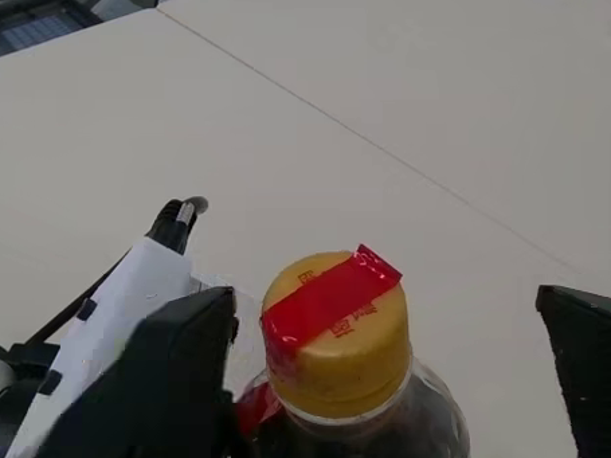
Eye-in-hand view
Point column 298, row 349 to the yellow cap at column 337, row 333, how far in cm?
~0.7 centimetres

Check which of the yellow cap at column 337, row 333 and point column 191, row 141 is farther from the camera.
point column 191, row 141

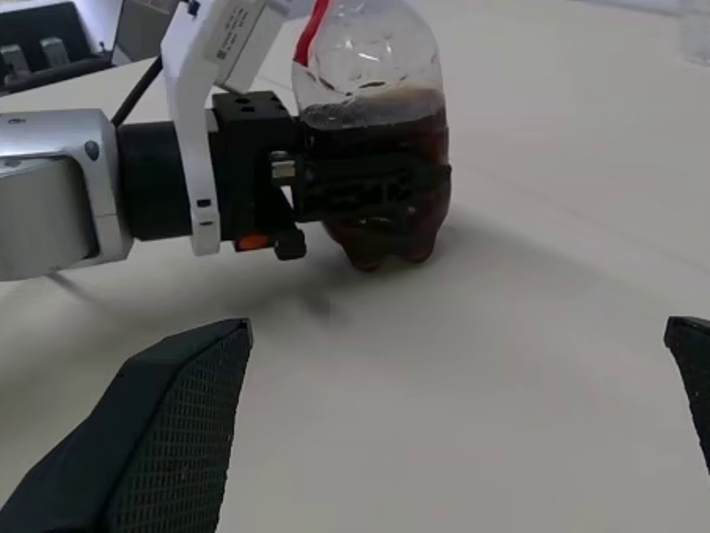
The drink at column 382, row 136 to point column 242, row 293, how far in cm?
~10.9 centimetres

Check which of point column 242, row 293 and the drink at column 382, row 136 is farther from the camera.
point column 242, row 293

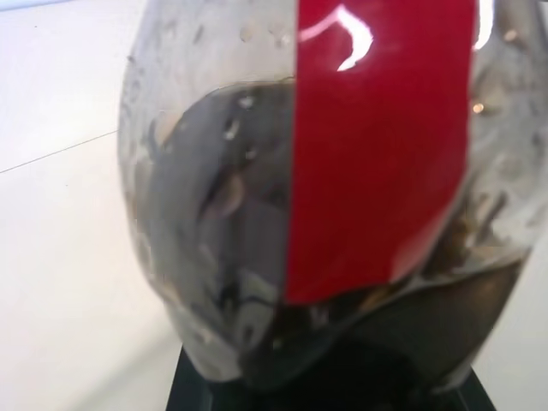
Point column 45, row 183 to point column 124, row 326, how far in cm?
~12.6 centimetres

Check which of point column 115, row 300 and point column 95, row 230 is farther from the camera.
point column 95, row 230

